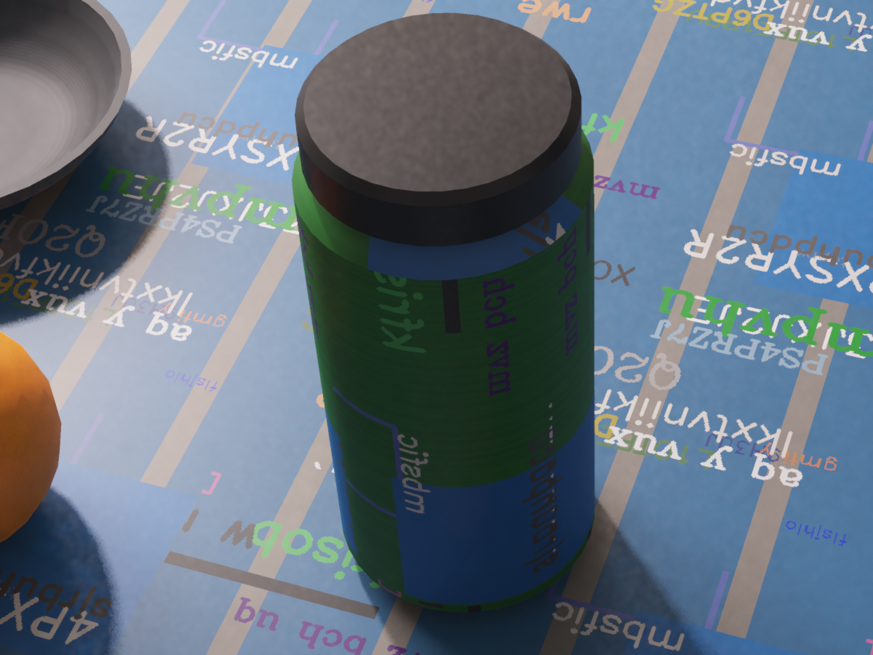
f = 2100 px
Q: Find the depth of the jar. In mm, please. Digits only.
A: 421
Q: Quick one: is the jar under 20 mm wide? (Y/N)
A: N.
